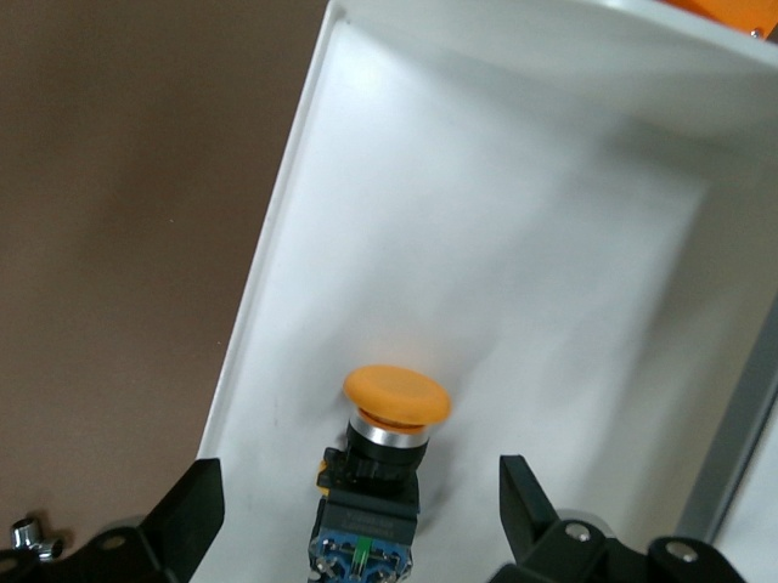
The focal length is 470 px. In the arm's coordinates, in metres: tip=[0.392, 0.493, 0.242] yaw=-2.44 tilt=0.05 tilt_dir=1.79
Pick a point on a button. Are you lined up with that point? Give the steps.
Button: pixel (379, 467)
Going straight down, the gripper lands at: (360, 464)
Gap right in the picture: about 0.007 m
Gap up in the picture: about 0.002 m
Picture right, in the arm's axes = (cos(yaw), sin(yaw)) = (cos(-2.44), sin(-2.44)) = (-0.764, -0.645)
Picture up, in the arm's axes = (-sin(yaw), cos(yaw)) = (0.645, -0.764)
Move = gap right * picture right + gap up * picture up = 0.007 * (-0.764, -0.645) + 0.002 * (0.645, -0.764) = (-0.004, -0.006) m
Goal = tip + move = (0.392, 0.493) + (-0.004, -0.006) = (0.388, 0.487) m
Distance to move = sqrt((-0.004)^2 + (-0.006)^2) = 0.007 m
Lined up (within 0.02 m)? 0.007 < 0.02, so yes
